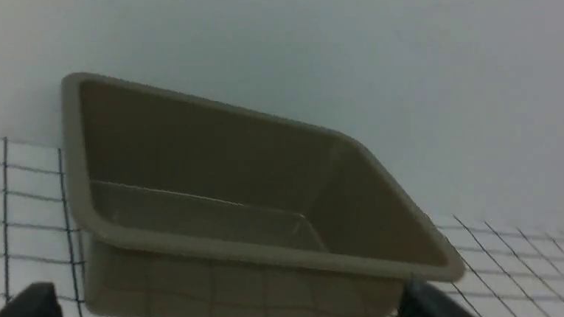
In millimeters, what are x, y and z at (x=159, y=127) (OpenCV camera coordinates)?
(-109, -27, 586)

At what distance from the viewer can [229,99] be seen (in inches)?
25.40

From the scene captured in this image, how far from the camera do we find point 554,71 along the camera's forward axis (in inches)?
29.28

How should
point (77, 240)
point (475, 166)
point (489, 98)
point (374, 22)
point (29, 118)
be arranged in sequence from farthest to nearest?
point (475, 166) > point (489, 98) > point (374, 22) > point (29, 118) > point (77, 240)

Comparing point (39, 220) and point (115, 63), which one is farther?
point (115, 63)

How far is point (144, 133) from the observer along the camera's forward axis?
582 mm

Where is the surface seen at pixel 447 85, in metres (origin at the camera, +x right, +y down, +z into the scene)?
(0.171, -0.076, 0.713)

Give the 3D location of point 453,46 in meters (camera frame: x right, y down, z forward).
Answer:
(0.170, -0.112, 0.687)

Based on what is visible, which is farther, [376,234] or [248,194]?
[248,194]

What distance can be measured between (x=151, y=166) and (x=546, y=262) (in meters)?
0.549

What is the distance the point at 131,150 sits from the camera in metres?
0.584

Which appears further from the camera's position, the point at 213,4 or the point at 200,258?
the point at 213,4

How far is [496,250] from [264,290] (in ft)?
1.563

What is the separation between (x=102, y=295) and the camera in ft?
1.410

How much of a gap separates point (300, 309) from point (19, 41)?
12.70 inches

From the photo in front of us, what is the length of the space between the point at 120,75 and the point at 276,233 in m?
0.211

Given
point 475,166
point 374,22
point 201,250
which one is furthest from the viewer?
point 475,166

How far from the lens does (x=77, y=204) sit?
388mm

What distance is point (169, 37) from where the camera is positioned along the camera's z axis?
0.591 meters

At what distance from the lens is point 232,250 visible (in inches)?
16.34

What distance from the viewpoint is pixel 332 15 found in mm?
630

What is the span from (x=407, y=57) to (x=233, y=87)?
0.584 feet

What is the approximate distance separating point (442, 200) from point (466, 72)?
6.58 inches
